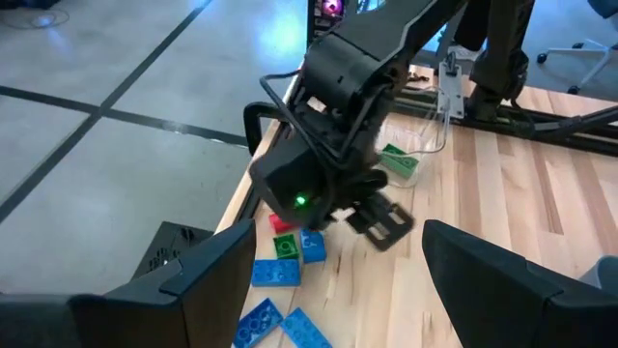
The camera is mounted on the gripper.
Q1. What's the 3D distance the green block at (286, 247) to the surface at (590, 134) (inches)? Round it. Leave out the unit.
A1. 26

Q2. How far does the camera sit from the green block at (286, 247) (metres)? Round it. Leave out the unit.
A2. 0.45

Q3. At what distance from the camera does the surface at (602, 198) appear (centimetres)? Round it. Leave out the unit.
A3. 54

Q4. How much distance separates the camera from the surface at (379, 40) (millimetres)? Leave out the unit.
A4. 240

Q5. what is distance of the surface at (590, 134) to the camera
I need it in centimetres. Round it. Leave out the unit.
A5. 62

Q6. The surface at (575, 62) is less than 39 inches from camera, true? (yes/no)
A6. no

